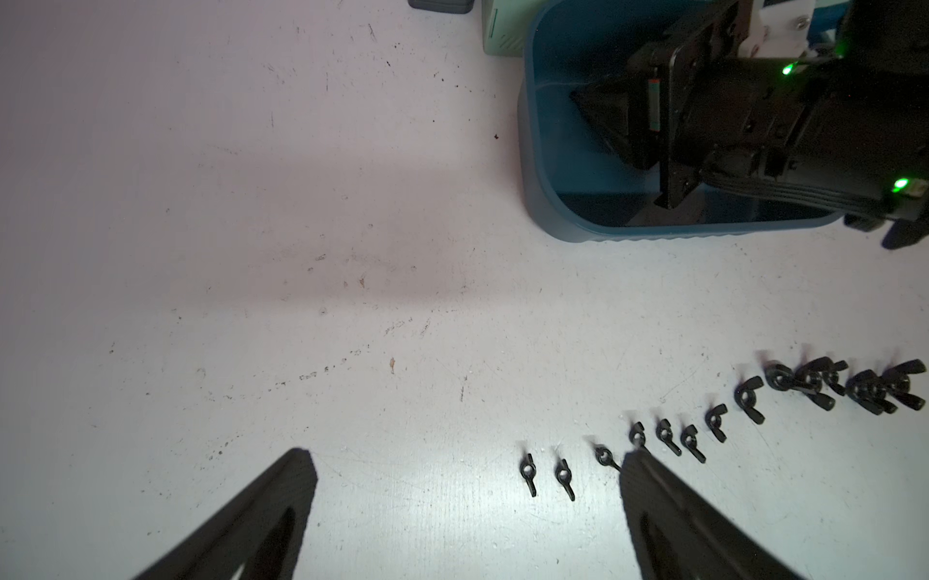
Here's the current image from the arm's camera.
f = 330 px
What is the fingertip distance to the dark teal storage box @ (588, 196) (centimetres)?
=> That's about 23.6 cm.
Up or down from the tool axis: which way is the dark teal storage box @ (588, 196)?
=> You'd move up.
